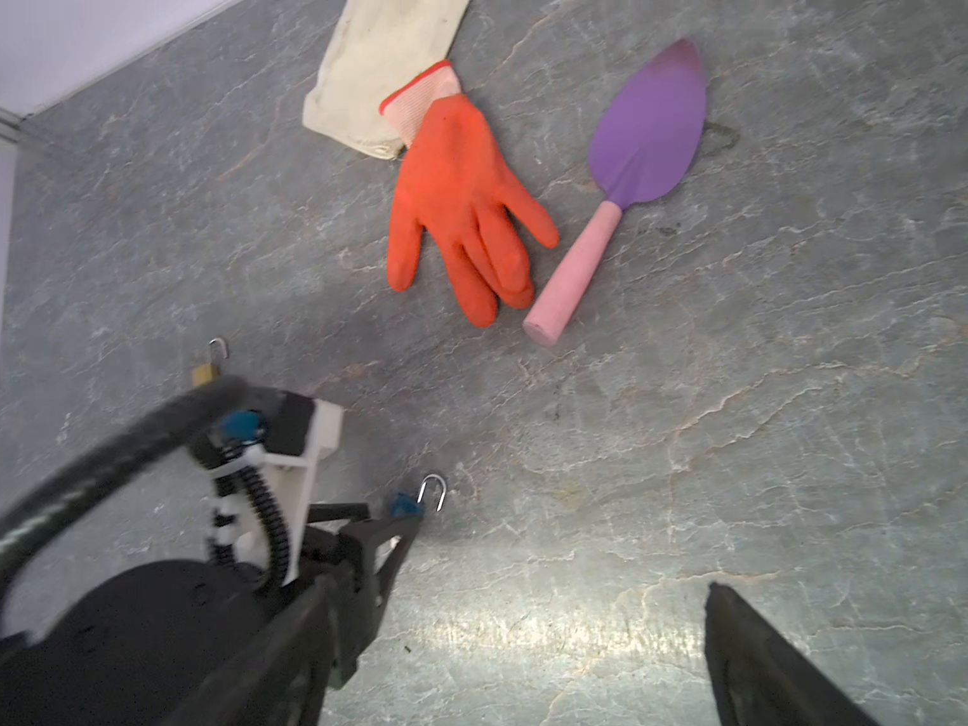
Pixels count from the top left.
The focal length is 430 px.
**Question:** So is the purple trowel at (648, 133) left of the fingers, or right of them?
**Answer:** right

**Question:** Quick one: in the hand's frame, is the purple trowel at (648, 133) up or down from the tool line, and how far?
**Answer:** up: 3.5 in

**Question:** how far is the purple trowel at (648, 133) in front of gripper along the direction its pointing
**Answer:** 10.6 in

